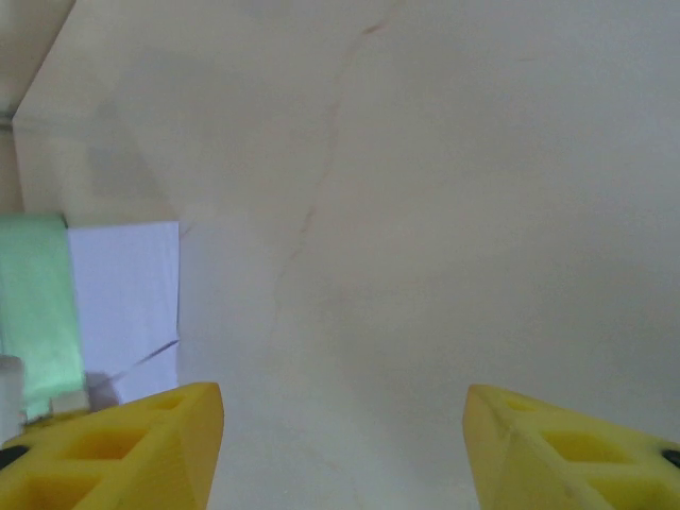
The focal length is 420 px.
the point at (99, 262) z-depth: 446 mm
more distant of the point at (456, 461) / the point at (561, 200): the point at (456, 461)
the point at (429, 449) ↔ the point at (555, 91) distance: 161 mm
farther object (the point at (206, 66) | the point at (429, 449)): the point at (206, 66)
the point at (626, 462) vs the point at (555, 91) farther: the point at (555, 91)
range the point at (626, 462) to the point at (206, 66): 312 mm
